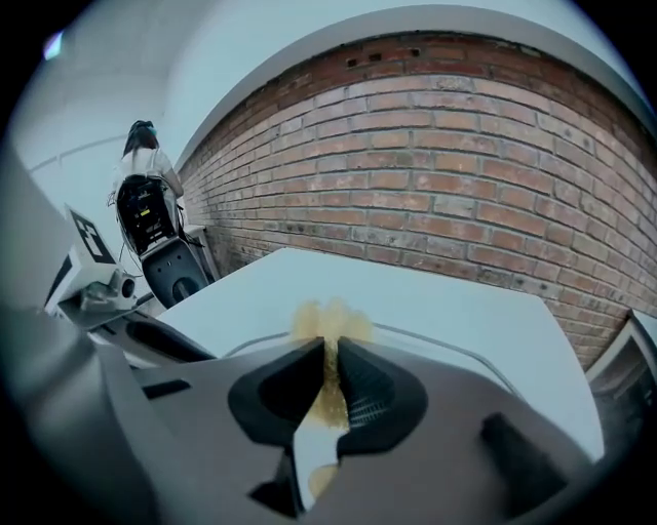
Can you tell how far the point at (240, 267) is from the camera in cm? Reply in plain English.
Answer:
The camera depth at the point at (240, 267) is 114.7 cm.
Report the depth difference of the point at (257, 183) with respect to the point at (473, 248). Use cm. Reply in plain English.
Answer:
The range offset of the point at (257, 183) beyond the point at (473, 248) is 33.8 cm.
How far is the point at (404, 240) from the point at (240, 267) in cm? Reply in plain English.
Answer:
The 3D distance between the point at (404, 240) and the point at (240, 267) comes to 118.2 cm.
How much extra depth does the point at (314, 269) have over the point at (451, 308) in cm? Reply in plain English.
Answer:
From the viewpoint, the point at (314, 269) is farther than the point at (451, 308) by approximately 16.7 cm.
What's the distance to the point at (223, 368) from the camera position in cm? Reply in plain English.
Answer:
The point at (223, 368) appears at a camera distance of 5.3 cm.
